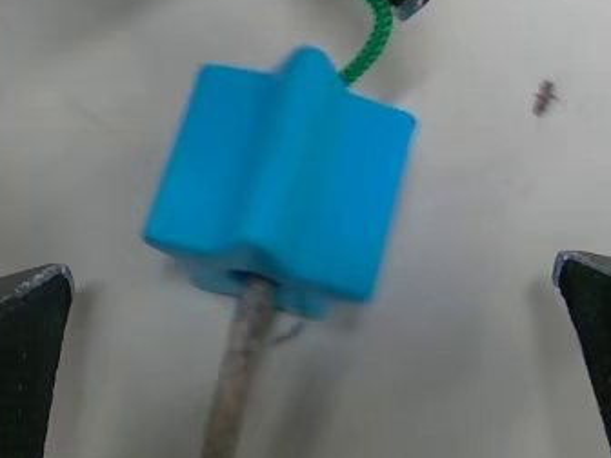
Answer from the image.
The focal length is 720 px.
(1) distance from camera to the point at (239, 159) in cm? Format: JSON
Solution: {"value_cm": 9.5}
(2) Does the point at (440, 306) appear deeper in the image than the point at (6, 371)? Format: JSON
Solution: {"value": true}
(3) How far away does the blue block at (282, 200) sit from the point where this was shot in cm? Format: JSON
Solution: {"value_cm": 9.0}
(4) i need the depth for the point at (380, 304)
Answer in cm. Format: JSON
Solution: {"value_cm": 11.0}
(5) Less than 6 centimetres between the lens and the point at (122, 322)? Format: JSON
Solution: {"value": false}
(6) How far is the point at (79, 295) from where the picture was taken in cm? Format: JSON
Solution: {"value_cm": 10.8}
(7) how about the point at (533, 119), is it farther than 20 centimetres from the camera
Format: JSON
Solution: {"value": false}
